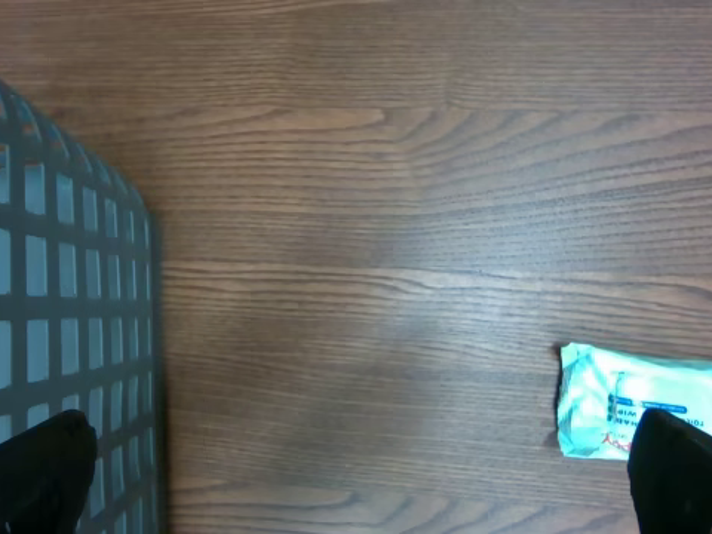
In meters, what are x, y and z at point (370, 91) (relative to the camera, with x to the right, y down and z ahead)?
(0.011, -0.136, 0.372)

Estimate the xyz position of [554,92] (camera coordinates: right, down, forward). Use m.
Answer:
(0.148, -0.130, 0.361)

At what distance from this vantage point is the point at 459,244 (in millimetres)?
356

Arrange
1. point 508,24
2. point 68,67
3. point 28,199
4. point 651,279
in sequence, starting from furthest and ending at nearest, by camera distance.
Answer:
point 68,67, point 508,24, point 651,279, point 28,199

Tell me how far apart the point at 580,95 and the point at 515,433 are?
0.827 ft

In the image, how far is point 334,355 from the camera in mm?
356

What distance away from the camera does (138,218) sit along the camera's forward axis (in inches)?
12.45

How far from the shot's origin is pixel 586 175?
353mm

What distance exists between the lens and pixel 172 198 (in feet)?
1.237

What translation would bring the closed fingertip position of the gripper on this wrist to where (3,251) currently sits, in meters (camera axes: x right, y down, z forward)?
(-0.137, -0.040, 0.091)

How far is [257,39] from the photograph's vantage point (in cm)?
38.4

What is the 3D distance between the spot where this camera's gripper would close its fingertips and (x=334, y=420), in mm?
269

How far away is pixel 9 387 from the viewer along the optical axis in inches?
7.24

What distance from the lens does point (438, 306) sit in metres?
0.353

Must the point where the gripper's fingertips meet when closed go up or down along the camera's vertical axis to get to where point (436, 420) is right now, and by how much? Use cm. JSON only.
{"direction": "down", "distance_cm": 7.6}

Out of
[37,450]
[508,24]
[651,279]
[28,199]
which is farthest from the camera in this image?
[508,24]

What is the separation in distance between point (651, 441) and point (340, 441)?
300 millimetres

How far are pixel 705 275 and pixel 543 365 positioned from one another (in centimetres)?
13.0

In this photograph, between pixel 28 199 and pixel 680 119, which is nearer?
pixel 28 199

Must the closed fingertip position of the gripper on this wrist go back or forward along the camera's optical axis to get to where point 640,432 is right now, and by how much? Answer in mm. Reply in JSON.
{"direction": "back", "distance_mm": 19}

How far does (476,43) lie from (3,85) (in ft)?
1.015

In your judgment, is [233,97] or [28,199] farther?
[233,97]

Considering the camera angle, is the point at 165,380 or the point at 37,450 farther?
the point at 165,380

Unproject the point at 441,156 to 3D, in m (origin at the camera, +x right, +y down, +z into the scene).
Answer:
(0.064, -0.083, 0.363)

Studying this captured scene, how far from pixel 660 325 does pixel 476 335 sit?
0.420 ft

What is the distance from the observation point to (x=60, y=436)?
84mm

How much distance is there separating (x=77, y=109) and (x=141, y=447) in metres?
0.277
